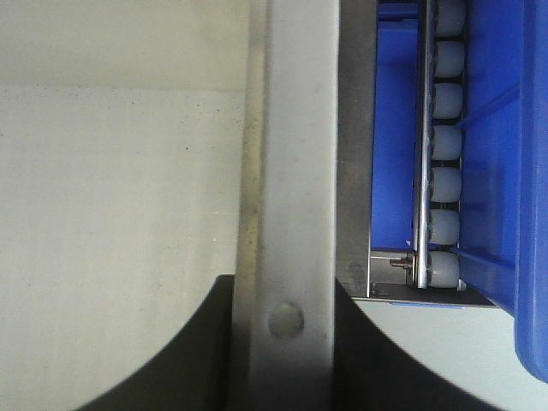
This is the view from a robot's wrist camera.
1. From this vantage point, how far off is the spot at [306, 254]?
78 millimetres
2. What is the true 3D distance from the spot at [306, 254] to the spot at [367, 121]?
289 millimetres
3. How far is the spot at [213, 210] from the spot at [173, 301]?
63 millimetres
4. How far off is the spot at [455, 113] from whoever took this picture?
364 millimetres
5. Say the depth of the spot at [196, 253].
271 millimetres
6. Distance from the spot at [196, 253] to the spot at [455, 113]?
249 millimetres
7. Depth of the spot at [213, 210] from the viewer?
274 millimetres
